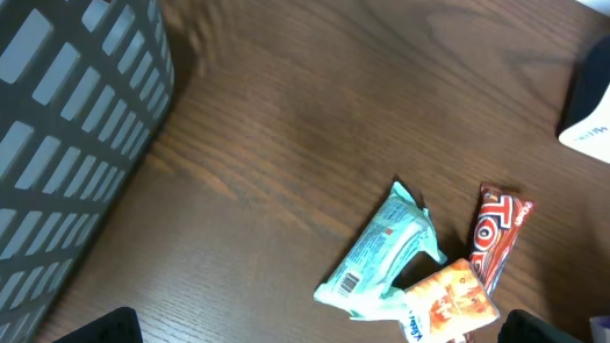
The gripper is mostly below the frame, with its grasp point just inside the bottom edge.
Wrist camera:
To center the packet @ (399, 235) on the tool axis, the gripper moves 6.8 centimetres right and 9.5 centimetres down.
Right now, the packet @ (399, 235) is 23.0 centimetres from the gripper tips.
